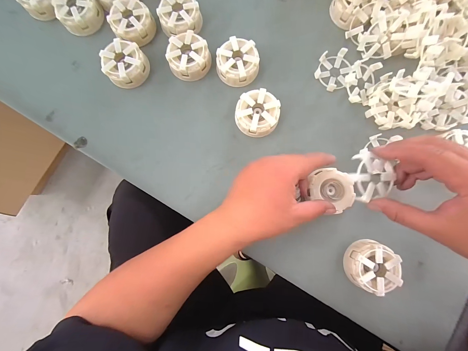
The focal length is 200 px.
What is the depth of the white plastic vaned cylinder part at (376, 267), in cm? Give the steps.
Edge pixels: (343, 267), (401, 267)
Actual size ≈ 7.6 cm
Apparent size = 401 − 343 = 58 px
Depth = focal length × actual size ÷ apparent size = 200 × 7.6 ÷ 58 = 26.2 cm
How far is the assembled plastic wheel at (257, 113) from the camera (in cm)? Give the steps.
Edge pixels: (260, 88), (260, 137)
Actual size ≈ 7.0 cm
Apparent size = 137 − 88 = 49 px
Depth = focal length × actual size ÷ apparent size = 200 × 7.0 ÷ 49 = 28.6 cm
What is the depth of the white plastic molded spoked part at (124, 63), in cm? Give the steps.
Edge pixels: (108, 45), (142, 83)
Actual size ≈ 7.5 cm
Apparent size = √((142 − 108)² + (83 − 45)²) = 51 px
Depth = focal length × actual size ÷ apparent size = 200 × 7.5 ÷ 51 = 29.4 cm
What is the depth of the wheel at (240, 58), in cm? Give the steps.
Edge pixels: (235, 36), (235, 87)
Actual size ≈ 7.5 cm
Apparent size = 87 − 36 = 51 px
Depth = focal length × actual size ÷ apparent size = 200 × 7.5 ÷ 51 = 29.4 cm
